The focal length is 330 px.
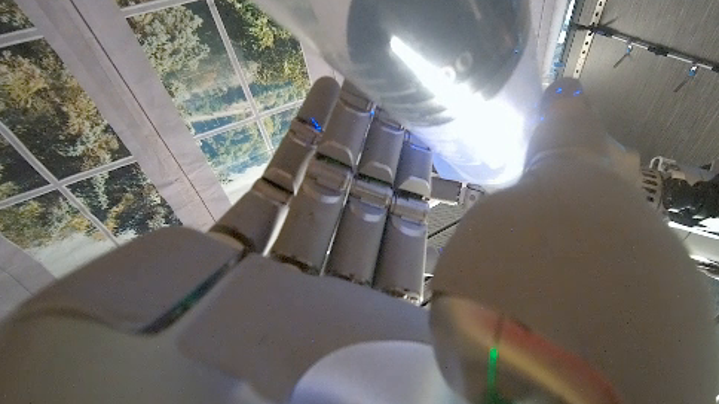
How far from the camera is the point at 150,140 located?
0.61 meters

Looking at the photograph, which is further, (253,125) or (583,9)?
(583,9)

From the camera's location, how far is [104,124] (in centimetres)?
57.2

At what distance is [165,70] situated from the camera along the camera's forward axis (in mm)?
556

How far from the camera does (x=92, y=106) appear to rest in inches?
21.77

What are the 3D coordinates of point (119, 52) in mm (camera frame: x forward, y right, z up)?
(523, -348, 203)

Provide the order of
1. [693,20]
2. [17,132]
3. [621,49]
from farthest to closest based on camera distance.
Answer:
[621,49] → [693,20] → [17,132]

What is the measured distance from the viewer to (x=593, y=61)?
1.74m

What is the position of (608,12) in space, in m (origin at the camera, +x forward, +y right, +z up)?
(1.592, 1.296, 0.911)

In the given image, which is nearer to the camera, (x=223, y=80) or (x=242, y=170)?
(x=223, y=80)

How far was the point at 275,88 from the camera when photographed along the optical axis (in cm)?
63.4

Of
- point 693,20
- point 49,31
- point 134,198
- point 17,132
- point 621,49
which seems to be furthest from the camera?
point 621,49

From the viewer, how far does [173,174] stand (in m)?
0.66

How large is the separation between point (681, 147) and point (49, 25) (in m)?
2.16

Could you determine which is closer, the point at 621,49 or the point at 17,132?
the point at 17,132

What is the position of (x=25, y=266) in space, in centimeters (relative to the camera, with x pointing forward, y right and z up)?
(66.0, -59.1, -10.6)

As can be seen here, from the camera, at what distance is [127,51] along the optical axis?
52.5 cm

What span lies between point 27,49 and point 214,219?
1.196ft

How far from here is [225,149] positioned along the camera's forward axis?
66.6 cm

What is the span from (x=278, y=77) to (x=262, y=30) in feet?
0.26

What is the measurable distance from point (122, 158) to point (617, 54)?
211.6cm

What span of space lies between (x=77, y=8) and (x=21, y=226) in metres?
0.36

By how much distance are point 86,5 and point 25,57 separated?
0.10 metres
